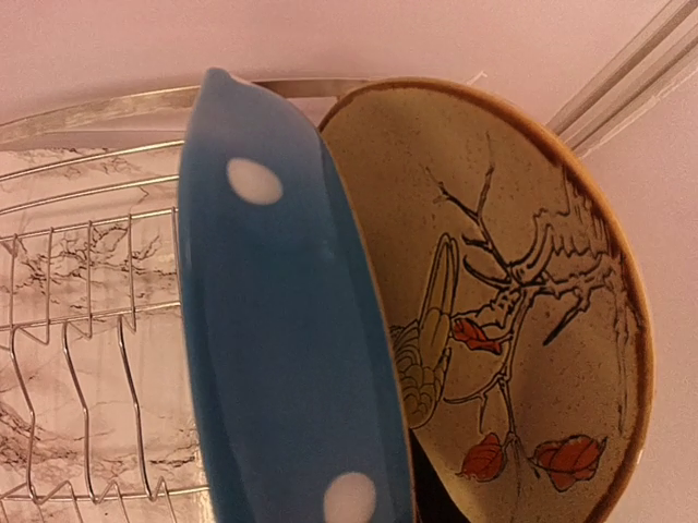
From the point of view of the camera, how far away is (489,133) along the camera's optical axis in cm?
7.9

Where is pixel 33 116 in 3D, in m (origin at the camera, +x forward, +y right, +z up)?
(0.228, -0.259, 0.121)

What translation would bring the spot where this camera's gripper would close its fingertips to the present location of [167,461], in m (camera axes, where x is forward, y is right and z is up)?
(0.103, -0.110, -0.075)

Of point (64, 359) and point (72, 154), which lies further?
point (72, 154)

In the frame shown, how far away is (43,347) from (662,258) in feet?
1.435

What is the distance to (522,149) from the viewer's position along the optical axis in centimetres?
7.2

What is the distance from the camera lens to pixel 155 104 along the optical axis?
24.3cm

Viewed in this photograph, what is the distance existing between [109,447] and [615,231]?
27.0 cm

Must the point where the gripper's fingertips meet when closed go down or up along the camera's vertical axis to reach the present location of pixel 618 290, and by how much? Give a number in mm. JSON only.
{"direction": "up", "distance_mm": 46}

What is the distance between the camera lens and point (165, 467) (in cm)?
19.5

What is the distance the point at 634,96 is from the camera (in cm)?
20.7

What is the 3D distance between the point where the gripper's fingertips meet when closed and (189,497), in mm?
169

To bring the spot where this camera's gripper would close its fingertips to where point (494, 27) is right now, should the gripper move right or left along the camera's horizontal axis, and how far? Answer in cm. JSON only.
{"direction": "right", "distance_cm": 9.9}

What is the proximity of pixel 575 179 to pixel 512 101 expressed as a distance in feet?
0.816

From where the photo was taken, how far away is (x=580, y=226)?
0.215 ft

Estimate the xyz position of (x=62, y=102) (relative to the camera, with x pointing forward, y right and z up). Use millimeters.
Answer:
(227, -223, 125)

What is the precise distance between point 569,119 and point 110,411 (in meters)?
0.412

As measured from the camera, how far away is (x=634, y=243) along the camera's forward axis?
0.228 metres

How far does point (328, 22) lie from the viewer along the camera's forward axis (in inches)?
7.88

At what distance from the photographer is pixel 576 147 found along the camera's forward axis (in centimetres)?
27.8

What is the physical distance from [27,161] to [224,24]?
204 millimetres

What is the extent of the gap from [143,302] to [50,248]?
3.49 inches

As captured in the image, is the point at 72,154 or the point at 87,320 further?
the point at 72,154

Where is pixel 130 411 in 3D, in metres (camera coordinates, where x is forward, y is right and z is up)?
(0.201, -0.133, -0.097)
